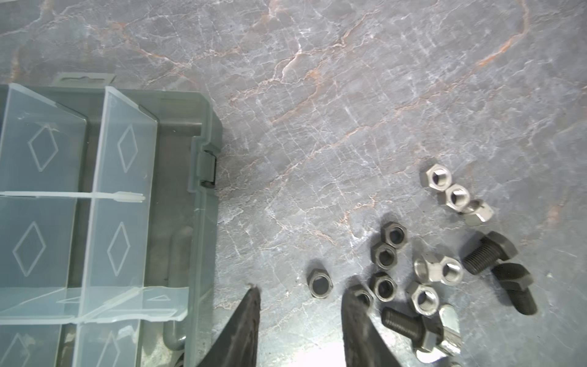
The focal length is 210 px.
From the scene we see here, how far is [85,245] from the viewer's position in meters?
0.174

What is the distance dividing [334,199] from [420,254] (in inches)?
3.46

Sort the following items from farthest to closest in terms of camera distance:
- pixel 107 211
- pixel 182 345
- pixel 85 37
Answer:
pixel 85 37, pixel 182 345, pixel 107 211

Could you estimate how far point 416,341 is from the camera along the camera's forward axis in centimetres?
17.5

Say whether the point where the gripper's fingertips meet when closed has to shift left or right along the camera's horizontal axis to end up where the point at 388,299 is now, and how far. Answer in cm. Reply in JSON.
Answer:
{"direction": "right", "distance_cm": 7.9}

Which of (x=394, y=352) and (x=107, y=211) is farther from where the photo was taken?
(x=394, y=352)

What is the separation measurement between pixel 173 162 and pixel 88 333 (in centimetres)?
12.2

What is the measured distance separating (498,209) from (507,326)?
10.4 centimetres

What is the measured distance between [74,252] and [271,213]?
16.8cm

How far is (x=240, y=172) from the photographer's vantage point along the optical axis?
7.57 inches

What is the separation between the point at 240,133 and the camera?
19.6 cm

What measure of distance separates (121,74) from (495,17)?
391mm

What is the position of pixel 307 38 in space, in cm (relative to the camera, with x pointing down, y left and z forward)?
(-13.7, -0.9, 20.9)

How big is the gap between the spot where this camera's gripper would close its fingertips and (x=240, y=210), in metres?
0.111

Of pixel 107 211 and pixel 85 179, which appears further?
pixel 85 179

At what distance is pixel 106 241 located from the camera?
0.140 m

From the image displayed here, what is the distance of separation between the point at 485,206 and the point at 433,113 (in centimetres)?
9.4

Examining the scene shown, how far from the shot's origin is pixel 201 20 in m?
0.204

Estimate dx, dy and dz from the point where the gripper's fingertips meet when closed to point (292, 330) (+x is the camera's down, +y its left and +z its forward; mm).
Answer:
(74, 6, 86)

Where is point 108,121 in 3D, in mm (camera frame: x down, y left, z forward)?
(-38, 127, 137)

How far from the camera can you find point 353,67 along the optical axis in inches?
8.23

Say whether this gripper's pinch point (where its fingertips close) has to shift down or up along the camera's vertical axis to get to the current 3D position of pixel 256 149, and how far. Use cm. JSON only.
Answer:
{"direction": "up", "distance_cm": 7.9}

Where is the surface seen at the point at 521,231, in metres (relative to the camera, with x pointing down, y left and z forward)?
(0.047, -0.224, 0.205)

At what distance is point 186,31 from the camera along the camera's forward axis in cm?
20.2

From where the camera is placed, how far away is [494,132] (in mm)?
211

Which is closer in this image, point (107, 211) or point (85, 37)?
point (107, 211)

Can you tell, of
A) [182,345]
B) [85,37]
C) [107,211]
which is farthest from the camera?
[85,37]
